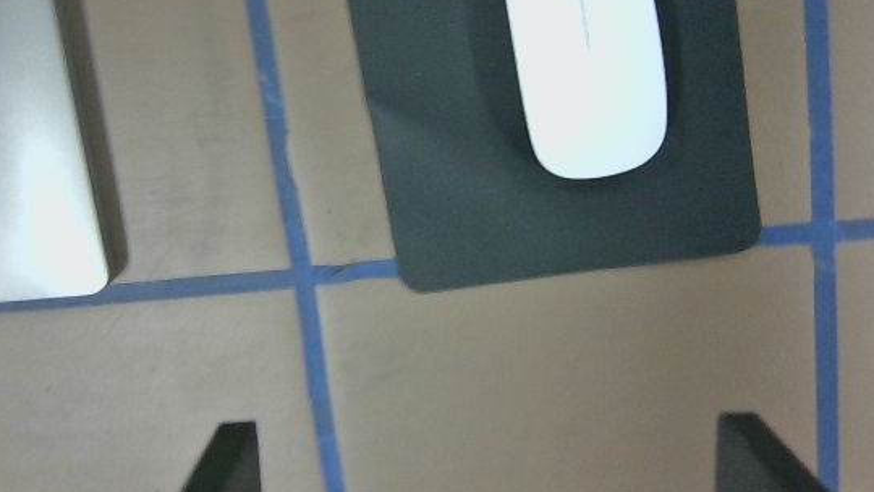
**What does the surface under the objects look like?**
It is a tan or light brown surface marked with a grid of blue lines.

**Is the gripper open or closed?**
The gripper is open, with its two fingers spread far apart.

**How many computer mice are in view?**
Just one

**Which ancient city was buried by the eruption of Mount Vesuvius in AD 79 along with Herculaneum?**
Pompeii

**distance from fingertips to the mouse at (588, 42), in meters?**
0.179 meters

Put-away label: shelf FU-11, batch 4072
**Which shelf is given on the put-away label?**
The label gives shelf FU-11.

